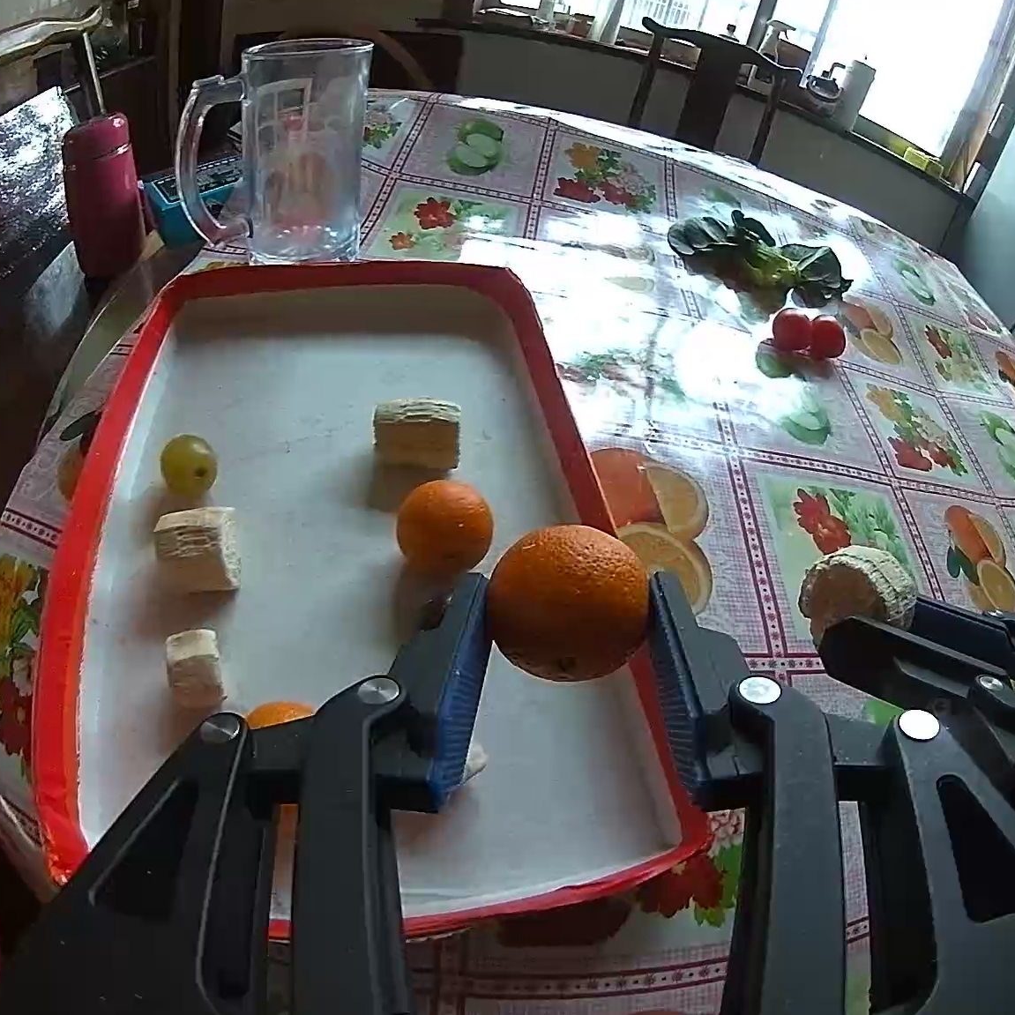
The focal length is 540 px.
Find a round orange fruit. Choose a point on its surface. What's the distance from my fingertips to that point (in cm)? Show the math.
Where the fingertips would meet: at (565, 589), depth ≈ 13.1 cm
Round orange fruit: at (569, 601), depth ≈ 10.2 cm
Forward = object depth − fingertip depth = 10.2 − 13.1 = -2.9 cm
Right of the fingertips ≈ 0.1 cm
Down from the fingertips ≈ -0.5 cm
Straight-line distance = √(forward² + right² + down²) = √((-2.9)² + 0.1² + (-0.5)²) = 2.9 cm
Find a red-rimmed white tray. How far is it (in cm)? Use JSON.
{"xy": [544, 362], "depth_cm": 25.9}
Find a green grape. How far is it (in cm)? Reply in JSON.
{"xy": [189, 465], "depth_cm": 17.8}
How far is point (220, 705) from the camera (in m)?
0.139
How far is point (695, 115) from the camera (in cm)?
128.1
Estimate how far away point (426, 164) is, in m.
0.415
